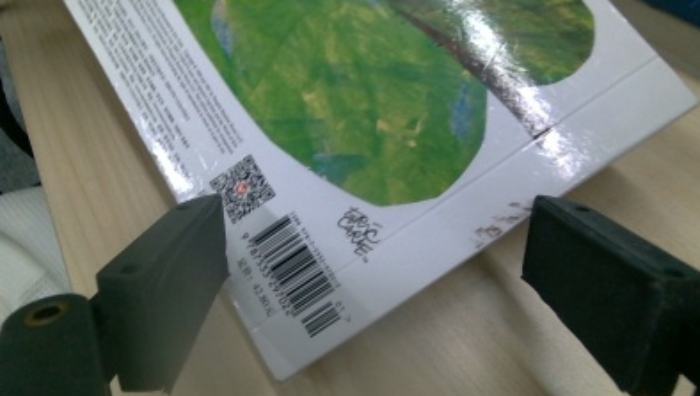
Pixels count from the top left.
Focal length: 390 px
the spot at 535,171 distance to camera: 0.093 meters
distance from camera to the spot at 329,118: 0.101 meters
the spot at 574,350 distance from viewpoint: 0.108 meters
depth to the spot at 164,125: 0.110 meters
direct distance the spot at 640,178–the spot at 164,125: 0.151 meters
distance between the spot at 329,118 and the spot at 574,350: 0.093 meters
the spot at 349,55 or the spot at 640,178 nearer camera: The spot at 349,55
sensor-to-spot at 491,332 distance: 0.113 meters
